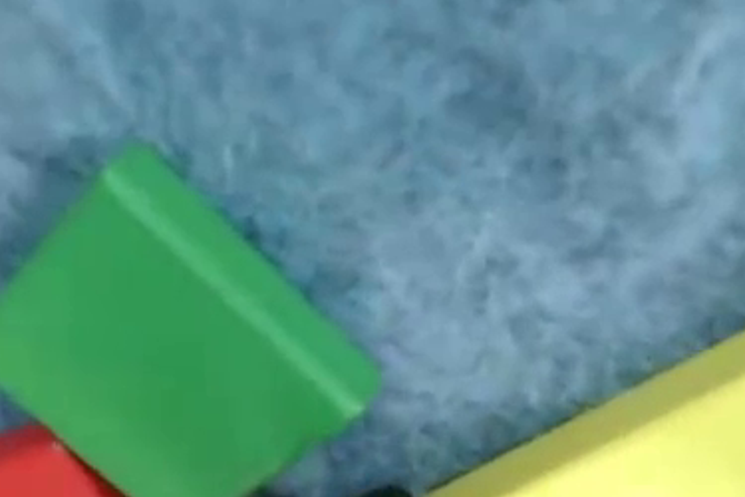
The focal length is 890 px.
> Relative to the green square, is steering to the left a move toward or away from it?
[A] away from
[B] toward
B
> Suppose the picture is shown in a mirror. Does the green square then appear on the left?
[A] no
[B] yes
A
